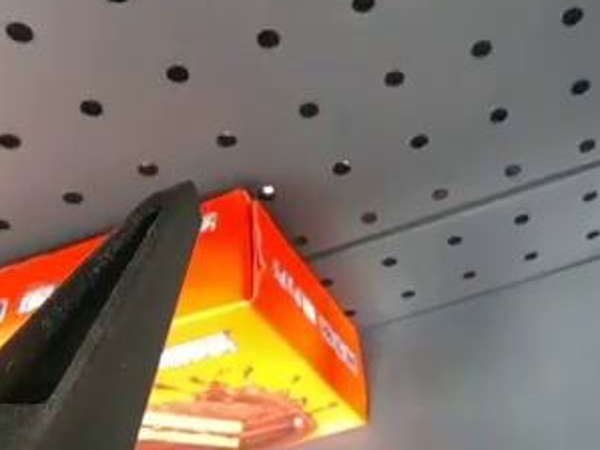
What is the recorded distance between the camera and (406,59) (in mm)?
173

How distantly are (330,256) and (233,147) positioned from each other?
0.192 ft

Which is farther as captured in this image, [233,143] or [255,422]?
[255,422]

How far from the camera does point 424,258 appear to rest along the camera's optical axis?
0.778 feet

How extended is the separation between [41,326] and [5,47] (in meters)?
0.094

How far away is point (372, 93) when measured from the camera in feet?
0.595

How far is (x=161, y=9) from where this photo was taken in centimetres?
15.9

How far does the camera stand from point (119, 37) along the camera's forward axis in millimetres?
164

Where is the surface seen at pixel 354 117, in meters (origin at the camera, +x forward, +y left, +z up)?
(0.187, -0.016, 0.030)

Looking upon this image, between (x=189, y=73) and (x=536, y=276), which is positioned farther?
(x=536, y=276)

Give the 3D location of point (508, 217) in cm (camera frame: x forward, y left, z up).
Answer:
(22.4, -7.4, 0.3)

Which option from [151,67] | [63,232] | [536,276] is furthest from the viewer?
[536,276]

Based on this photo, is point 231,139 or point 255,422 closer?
point 231,139

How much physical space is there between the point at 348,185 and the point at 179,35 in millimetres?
69

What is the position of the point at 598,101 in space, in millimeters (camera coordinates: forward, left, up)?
(187, -89, 37)

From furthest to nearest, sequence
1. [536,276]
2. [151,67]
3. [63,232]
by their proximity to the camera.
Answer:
[536,276], [63,232], [151,67]

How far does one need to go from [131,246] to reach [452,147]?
11.6 cm

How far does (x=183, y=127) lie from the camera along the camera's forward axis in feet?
0.610

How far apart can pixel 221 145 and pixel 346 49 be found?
46 millimetres

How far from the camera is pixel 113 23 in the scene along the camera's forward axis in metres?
0.161

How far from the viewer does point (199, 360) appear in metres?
0.195

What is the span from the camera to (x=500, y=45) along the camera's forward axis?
171 millimetres

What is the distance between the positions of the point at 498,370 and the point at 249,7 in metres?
0.157
